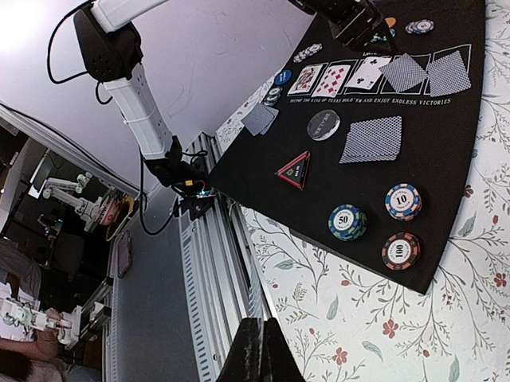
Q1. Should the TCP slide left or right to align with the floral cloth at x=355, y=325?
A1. right

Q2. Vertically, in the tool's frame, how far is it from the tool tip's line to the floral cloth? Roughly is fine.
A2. 16 centimetres down

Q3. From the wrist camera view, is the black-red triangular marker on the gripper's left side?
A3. no

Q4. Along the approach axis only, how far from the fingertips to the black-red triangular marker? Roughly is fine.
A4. 34 centimetres

